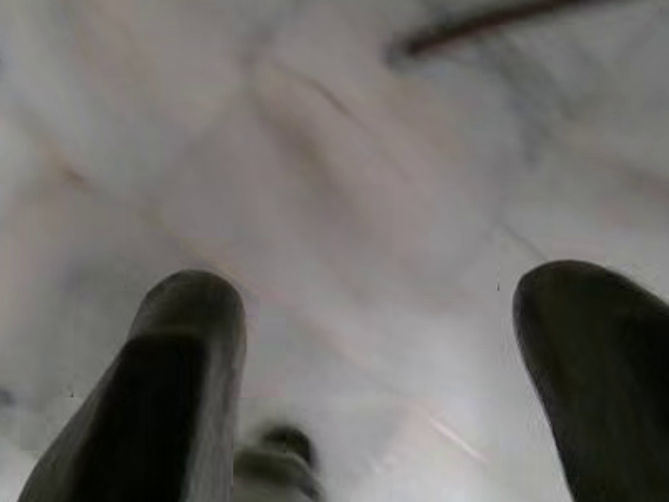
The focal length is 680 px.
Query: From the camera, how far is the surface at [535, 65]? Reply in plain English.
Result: Roughly 26.8 inches.
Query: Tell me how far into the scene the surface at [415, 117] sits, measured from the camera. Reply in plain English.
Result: I'd say 26.3 inches.
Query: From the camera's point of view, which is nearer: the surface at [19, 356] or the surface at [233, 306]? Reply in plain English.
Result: The surface at [233, 306], by the look of it.
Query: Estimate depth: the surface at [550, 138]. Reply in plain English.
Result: About 26.5 inches.
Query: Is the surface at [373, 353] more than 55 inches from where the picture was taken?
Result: no
